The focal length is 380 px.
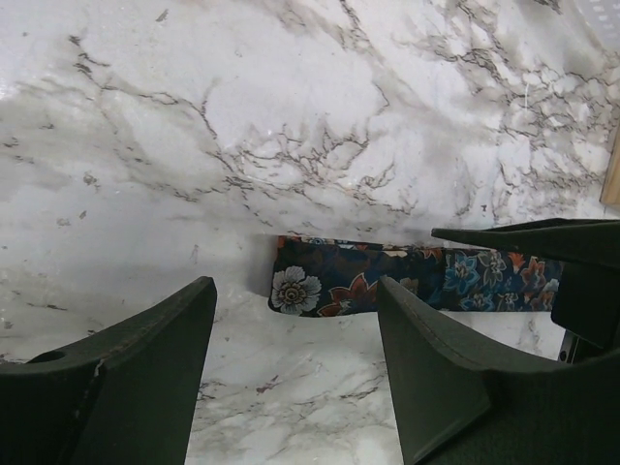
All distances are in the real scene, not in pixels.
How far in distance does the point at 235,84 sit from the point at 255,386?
0.157 m

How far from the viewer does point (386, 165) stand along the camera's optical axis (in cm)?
23.2

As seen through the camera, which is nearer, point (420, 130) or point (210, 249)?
point (210, 249)

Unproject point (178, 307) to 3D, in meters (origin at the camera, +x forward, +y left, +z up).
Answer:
(0.110, 0.039, -0.020)

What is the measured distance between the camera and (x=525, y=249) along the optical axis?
0.182 meters

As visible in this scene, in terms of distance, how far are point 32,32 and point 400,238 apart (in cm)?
20.8

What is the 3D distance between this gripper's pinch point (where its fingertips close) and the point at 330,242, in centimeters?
4.6

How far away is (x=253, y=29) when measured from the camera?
0.589ft

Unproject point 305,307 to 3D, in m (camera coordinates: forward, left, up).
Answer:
(0.178, 0.004, -0.033)

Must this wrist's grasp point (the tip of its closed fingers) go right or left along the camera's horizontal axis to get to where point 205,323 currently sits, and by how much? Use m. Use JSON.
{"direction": "left", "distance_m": 0.031}

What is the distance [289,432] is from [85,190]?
17.2cm

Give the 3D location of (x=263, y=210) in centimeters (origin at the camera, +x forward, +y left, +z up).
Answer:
(19.6, 2.6, 1.4)

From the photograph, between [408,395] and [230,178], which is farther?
[230,178]

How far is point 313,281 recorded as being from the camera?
0.581 feet

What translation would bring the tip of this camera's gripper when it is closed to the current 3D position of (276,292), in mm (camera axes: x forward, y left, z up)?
(34, 11, -7)

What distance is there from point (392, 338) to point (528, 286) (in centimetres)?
22.4

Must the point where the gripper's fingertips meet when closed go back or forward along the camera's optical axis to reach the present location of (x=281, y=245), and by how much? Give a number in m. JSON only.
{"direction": "forward", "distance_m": 0.033}

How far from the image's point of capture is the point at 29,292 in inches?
5.93

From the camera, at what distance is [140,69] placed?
0.159 m

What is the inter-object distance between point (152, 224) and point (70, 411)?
0.120 meters

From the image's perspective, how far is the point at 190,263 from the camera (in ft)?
0.595

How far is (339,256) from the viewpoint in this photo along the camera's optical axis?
0.180m

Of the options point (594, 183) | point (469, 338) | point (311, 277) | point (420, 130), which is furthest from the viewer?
point (594, 183)

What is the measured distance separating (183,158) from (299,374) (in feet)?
0.450

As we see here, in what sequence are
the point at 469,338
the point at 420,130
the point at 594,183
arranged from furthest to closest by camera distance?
the point at 594,183 → the point at 420,130 → the point at 469,338

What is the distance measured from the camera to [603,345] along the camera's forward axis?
176 millimetres

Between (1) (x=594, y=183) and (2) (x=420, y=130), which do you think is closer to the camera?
(2) (x=420, y=130)
